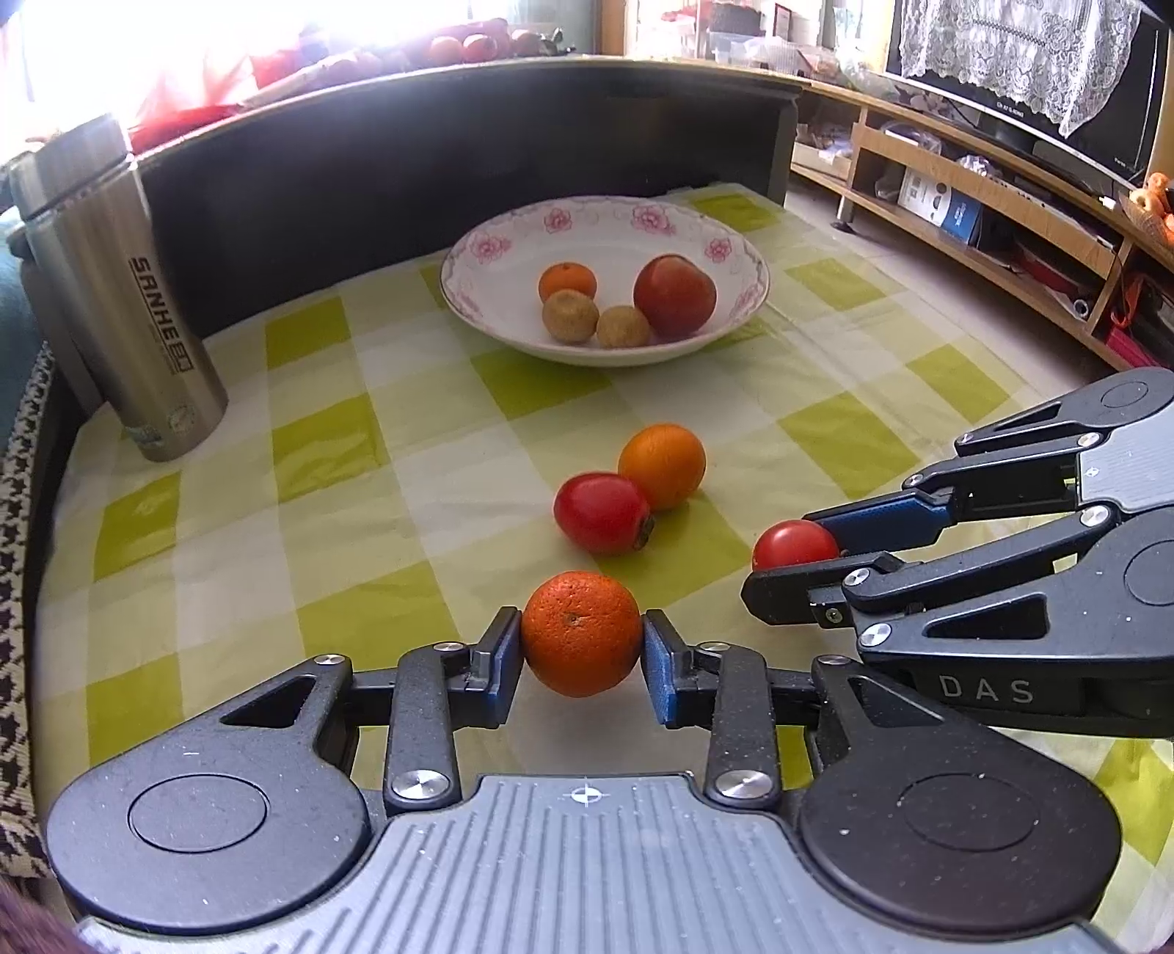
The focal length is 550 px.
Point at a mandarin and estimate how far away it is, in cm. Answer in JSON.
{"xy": [582, 633], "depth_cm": 13.5}
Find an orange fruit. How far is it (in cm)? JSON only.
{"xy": [662, 467], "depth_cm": 20.1}
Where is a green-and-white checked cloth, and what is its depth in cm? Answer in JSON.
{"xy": [353, 456], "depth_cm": 23.4}
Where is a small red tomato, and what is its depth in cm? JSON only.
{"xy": [791, 544], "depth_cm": 16.1}
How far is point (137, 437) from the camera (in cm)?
22.0
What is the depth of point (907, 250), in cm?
114.2
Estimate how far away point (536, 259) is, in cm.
32.7
